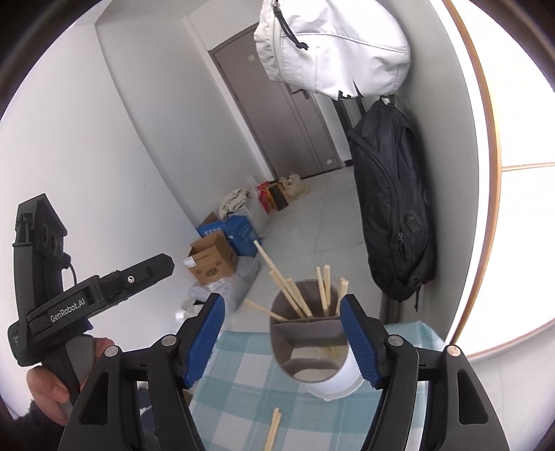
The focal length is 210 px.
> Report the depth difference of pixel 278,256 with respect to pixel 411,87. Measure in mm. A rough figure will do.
1206
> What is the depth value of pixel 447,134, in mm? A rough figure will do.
185
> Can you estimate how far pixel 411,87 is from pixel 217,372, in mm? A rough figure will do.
665
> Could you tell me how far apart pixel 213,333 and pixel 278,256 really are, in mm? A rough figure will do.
1343
